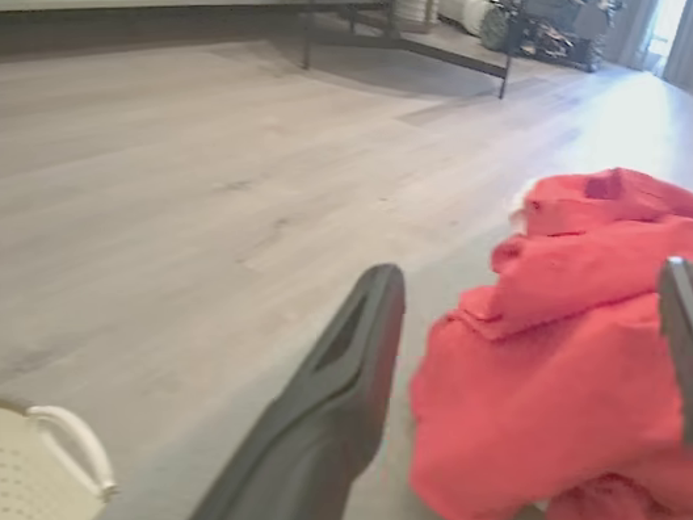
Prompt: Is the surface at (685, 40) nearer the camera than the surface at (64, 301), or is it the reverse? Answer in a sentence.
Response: It looks like the surface at (64, 301) is nearer.

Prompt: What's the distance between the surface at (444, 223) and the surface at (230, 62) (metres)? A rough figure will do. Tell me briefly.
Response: Best guess: 1.2 m.

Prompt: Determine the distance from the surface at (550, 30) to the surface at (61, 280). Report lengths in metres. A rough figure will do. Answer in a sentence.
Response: It's about 2.9 m.

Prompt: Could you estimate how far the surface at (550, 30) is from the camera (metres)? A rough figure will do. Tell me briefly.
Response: Estimated at 3.2 m.

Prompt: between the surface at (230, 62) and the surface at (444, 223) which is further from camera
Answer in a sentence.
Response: I'd go with the surface at (230, 62).

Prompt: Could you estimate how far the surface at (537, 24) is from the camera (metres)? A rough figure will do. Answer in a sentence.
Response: It's roughly 3.2 m from the lens.

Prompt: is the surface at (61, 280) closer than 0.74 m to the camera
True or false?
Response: False.

